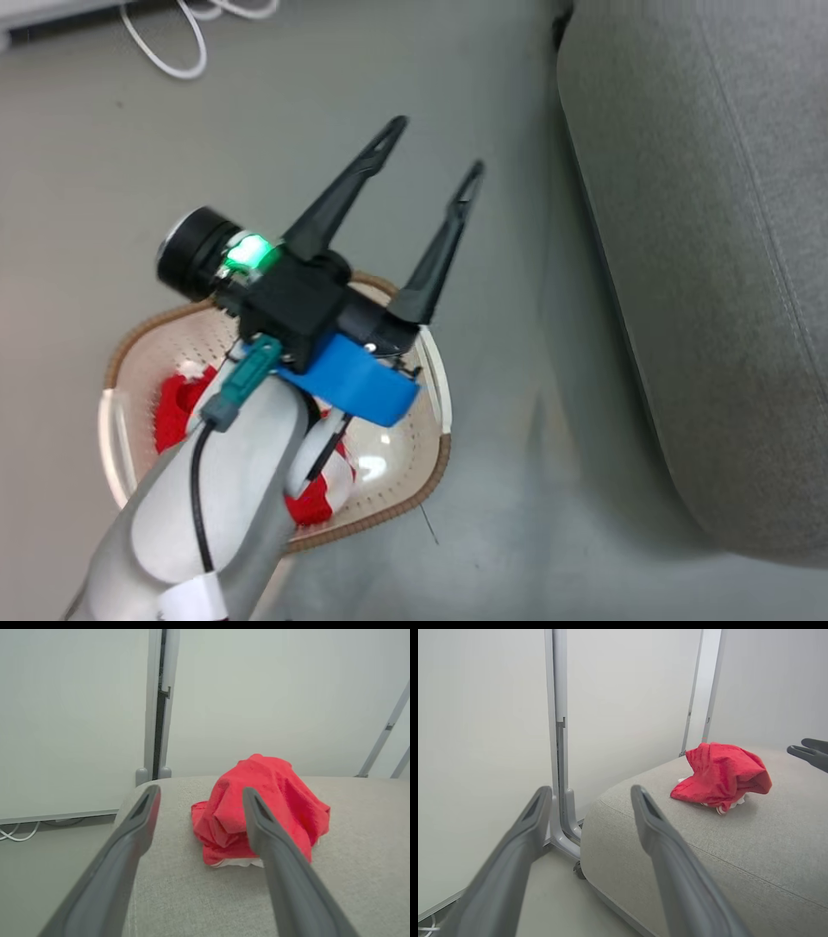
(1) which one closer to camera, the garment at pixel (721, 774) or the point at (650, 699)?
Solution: The garment at pixel (721, 774).
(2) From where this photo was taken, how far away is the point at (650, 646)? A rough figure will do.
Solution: The camera is 91cm from the point at (650, 646).
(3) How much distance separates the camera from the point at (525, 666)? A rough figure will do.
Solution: Looks like 50cm.
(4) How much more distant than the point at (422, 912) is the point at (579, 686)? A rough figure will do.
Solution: Roughly 23cm farther from the camera.
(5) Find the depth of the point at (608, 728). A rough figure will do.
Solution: Roughly 85cm from the viewpoint.
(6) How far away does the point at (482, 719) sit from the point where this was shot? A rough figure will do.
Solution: 45cm or so.
